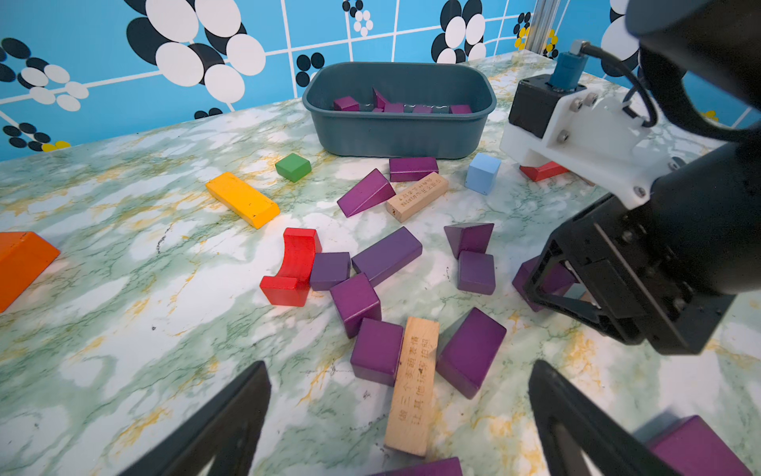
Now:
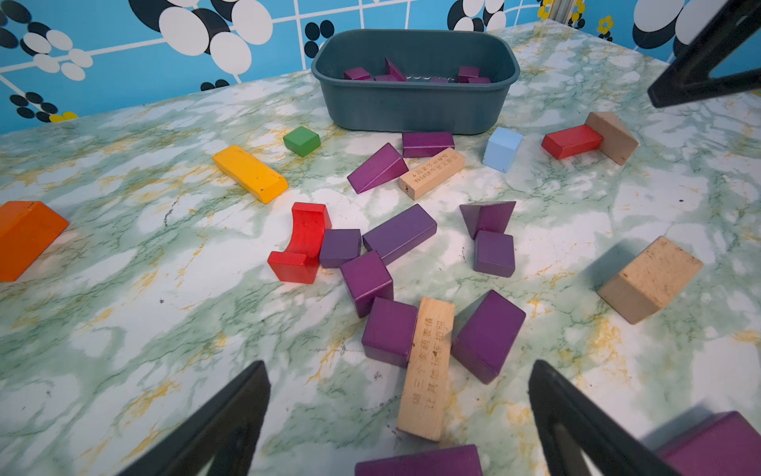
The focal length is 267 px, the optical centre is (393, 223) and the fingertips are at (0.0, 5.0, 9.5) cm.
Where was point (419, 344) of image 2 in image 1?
[406, 362]
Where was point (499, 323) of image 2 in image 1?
[481, 339]
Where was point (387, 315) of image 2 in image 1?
[374, 334]
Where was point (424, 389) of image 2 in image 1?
[410, 406]
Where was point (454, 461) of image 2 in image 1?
[438, 473]
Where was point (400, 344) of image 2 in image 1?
[388, 363]
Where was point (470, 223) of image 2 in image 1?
[453, 243]
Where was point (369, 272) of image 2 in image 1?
[358, 294]
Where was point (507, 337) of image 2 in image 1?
[488, 353]
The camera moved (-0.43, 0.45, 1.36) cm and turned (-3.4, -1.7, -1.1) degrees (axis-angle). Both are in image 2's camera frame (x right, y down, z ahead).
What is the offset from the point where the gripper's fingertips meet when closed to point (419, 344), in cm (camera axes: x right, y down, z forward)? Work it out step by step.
Match in image 1: (406, 362)
Lens distortion: small
Corrected for the turn = (406, 362) rotated by (3.4, 1.7, 1.1) degrees = (411, 343)
Parallax in x = 411 - 419 = -8 px, too small to triangulate
Estimated depth ≈ 17.4 cm
Right of the camera ≈ 1.7 cm
Down from the camera ≈ 7.4 cm
From the fingertips = (right, down, depth) - fingertips = (1.7, 7.4, 17.4) - (0.0, 5.0, 9.5) = (1.7, 2.4, 7.9) cm
Between the fingers? no
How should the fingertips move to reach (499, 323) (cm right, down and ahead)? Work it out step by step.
Match in image 1: (481, 339)
Lens distortion: small
Corrected for the turn = (481, 339) rotated by (3.4, 1.7, 1.1) degrees = (486, 323)
Parallax in x = 486 - 499 = -13 px
Pixels from centre = 486 - 393 = 93 px
Depth = (focal length * move right - pixels from centre * move ahead) / parallax = (267 * (-0.43) - 93 * 1.36) / (-13) = (-114.81 - 126.48) / (-13) = -241.29 / (-13) = 18.6 cm
Right of the camera ≈ 7.4 cm
Down from the camera ≈ 6.5 cm
From the fingertips = (right, down, depth) - fingertips = (7.4, 6.5, 18.6) - (0.0, 5.0, 9.5) = (7.4, 1.5, 9.1) cm
Between the fingers? no
